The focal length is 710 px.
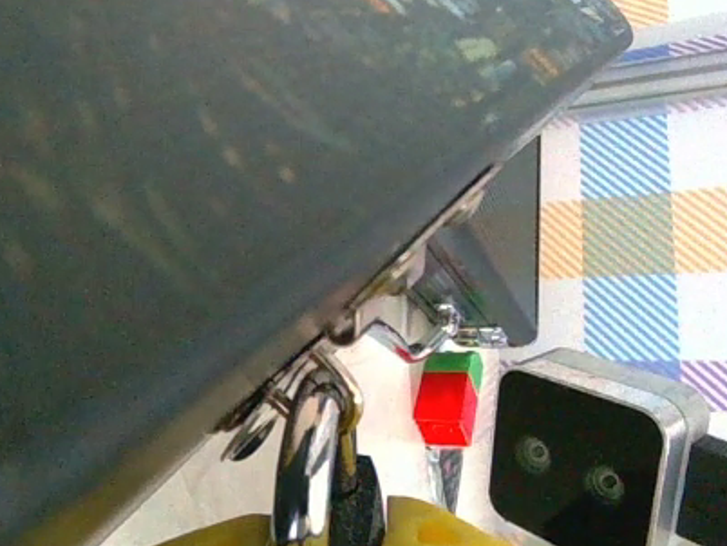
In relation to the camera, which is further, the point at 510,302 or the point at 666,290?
the point at 666,290

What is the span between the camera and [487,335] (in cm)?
49.5

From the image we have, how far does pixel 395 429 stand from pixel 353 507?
366 mm

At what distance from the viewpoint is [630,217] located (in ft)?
2.522

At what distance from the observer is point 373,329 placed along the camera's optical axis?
1.265 feet

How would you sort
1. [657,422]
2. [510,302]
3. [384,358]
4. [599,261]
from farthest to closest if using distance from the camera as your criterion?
1. [599,261]
2. [510,302]
3. [384,358]
4. [657,422]

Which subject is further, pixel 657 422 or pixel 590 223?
pixel 590 223

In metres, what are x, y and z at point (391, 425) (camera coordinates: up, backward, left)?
(-0.092, -0.430, -0.016)

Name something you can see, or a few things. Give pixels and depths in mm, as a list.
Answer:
- block [447,398]: 473 mm
- silvery shackle [306,480]: 70 mm

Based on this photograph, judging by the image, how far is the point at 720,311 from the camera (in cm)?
71.3

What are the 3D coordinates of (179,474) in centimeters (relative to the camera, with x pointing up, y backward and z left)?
(-7.0, -24.0, 6.3)

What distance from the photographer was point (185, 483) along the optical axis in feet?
0.796

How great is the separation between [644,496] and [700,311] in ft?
2.045

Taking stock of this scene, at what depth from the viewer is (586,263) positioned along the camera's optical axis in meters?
0.774

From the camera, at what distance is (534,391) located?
17.1cm

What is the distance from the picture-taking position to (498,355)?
0.719 metres

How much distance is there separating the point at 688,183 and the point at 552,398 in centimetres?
66.6

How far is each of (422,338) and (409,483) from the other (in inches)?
3.63
